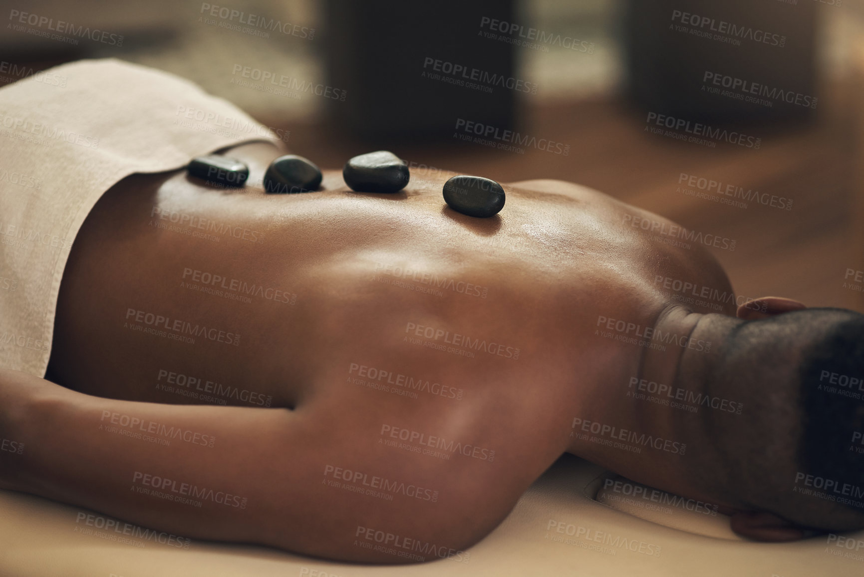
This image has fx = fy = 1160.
Can you tell how far the flat oval stone at [376, 172] is from the camera?
a. 51.4 cm b. 99.6 cm
Answer:
b. 99.6 cm
